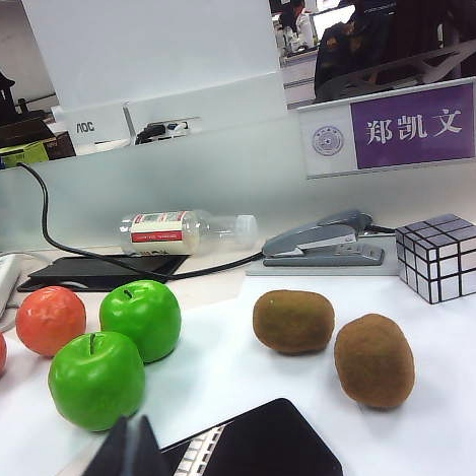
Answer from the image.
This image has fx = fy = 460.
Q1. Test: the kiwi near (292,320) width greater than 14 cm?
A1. No

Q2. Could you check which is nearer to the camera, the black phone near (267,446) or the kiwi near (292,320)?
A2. The black phone

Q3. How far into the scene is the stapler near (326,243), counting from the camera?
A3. 53 cm

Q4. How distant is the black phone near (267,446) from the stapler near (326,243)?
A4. 27 cm

